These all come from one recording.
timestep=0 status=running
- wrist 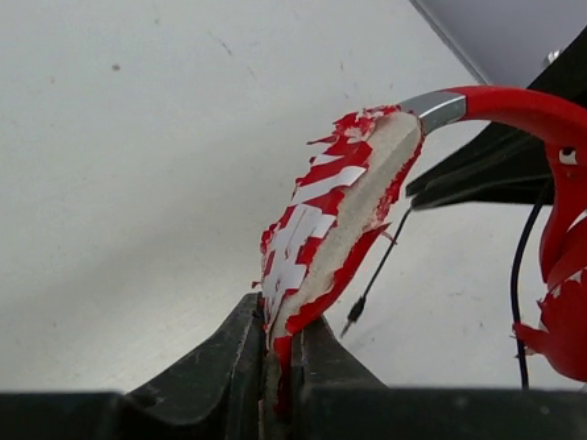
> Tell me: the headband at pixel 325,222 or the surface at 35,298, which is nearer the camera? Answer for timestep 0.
The headband at pixel 325,222.
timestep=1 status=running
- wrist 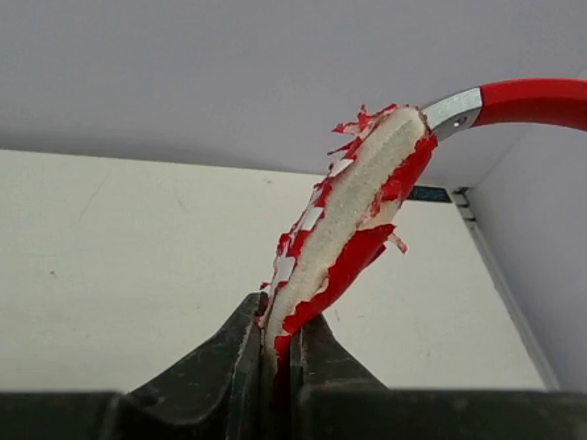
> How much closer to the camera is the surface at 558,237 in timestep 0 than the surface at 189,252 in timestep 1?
0.426 m.
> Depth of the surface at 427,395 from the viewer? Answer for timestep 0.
0.033 m.
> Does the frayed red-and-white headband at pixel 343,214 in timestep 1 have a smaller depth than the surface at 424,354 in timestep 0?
Yep.
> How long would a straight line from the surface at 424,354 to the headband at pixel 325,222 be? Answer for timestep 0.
0.365 m.
